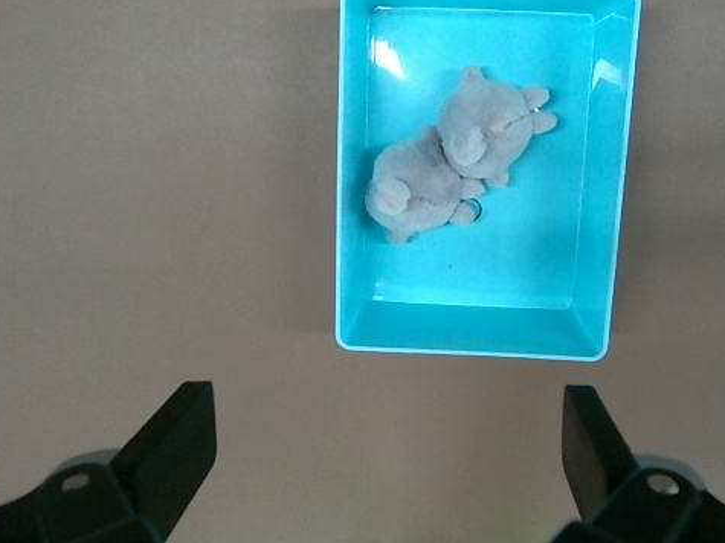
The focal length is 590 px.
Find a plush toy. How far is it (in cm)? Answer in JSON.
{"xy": [490, 119], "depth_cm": 51.3}
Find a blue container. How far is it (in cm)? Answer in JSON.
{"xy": [518, 281], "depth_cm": 61.9}
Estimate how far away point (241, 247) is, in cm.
62.1
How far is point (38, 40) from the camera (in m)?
0.589
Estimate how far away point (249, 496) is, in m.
0.671
